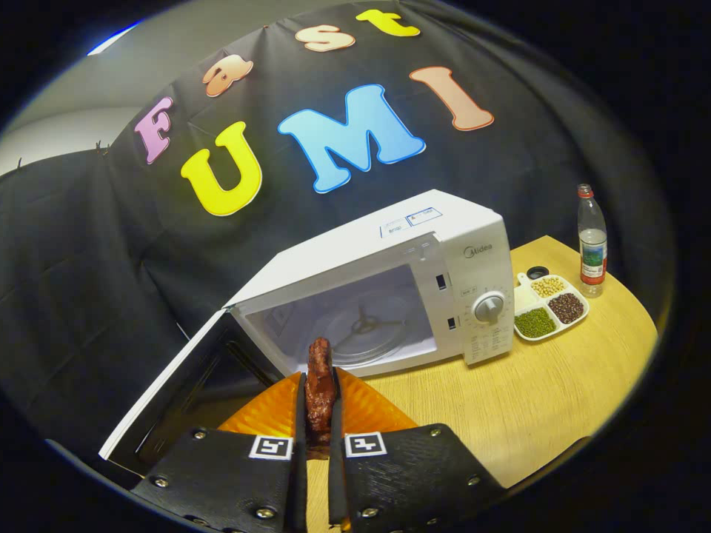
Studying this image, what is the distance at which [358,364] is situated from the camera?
0.37m

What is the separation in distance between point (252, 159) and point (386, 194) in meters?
0.42

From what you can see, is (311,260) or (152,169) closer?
(311,260)

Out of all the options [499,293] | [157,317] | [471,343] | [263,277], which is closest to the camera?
[499,293]

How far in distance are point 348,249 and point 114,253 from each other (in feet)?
3.26

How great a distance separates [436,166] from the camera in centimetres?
59.9

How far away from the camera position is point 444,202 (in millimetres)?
338

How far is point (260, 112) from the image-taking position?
57.0 centimetres

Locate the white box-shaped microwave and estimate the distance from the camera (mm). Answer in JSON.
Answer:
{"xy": [414, 243], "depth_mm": 245}

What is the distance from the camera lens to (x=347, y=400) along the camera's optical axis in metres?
0.10

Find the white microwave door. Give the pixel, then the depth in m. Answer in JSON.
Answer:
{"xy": [169, 392], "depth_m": 0.149}

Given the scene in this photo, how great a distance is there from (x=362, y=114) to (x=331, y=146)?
0.15 m

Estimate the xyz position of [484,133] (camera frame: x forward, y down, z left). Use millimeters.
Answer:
(520, -433, -391)

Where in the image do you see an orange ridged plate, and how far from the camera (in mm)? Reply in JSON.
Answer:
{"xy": [275, 411], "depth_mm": 83}

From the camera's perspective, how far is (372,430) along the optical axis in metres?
0.07

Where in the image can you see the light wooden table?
(548, 414)

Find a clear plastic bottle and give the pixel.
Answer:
[591, 240]

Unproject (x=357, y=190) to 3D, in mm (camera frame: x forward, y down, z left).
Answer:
(647, -242, -10)

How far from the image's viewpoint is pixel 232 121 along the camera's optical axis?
1.915 feet

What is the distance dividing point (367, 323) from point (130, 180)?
1.15 metres

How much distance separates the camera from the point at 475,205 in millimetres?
268

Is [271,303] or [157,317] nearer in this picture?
[271,303]
